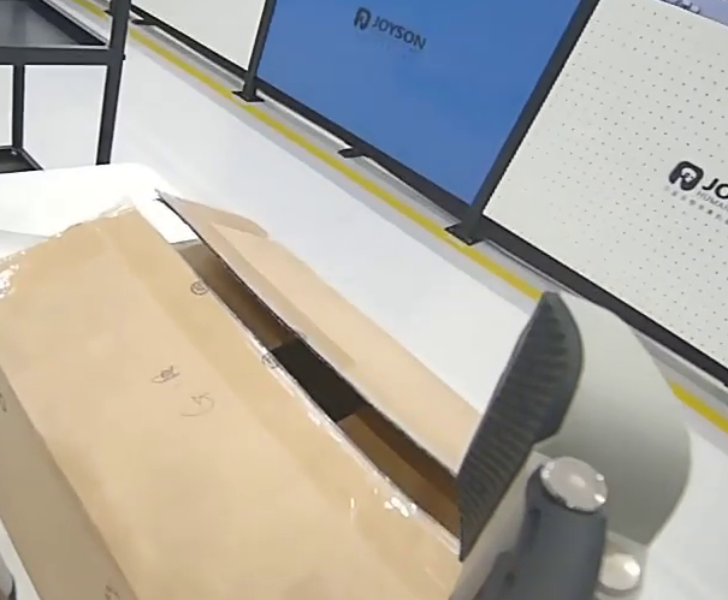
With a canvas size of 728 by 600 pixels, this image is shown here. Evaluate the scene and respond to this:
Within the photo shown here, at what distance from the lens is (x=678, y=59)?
6.761 ft

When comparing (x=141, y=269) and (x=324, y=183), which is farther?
(x=324, y=183)

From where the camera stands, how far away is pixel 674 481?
0.088m

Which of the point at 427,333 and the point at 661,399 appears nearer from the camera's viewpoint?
the point at 661,399

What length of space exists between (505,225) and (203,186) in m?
1.278

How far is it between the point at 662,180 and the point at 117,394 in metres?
2.287

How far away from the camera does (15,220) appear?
61.3 centimetres

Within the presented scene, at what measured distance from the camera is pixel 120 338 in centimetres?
28.8

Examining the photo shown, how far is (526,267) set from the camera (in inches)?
100.59

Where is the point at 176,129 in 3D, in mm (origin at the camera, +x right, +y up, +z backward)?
(-827, 710, -2417)

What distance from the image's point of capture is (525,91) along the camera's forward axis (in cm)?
237.6

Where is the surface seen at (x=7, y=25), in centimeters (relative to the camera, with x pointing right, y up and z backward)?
(-56.1, 42.7, -81.4)

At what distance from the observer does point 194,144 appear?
2.366 metres

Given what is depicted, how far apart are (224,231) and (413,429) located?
0.192 m

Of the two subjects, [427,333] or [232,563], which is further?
[427,333]

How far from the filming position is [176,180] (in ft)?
6.806

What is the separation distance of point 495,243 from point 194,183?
4.297 ft

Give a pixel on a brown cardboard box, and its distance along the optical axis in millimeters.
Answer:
(191, 422), 270 millimeters
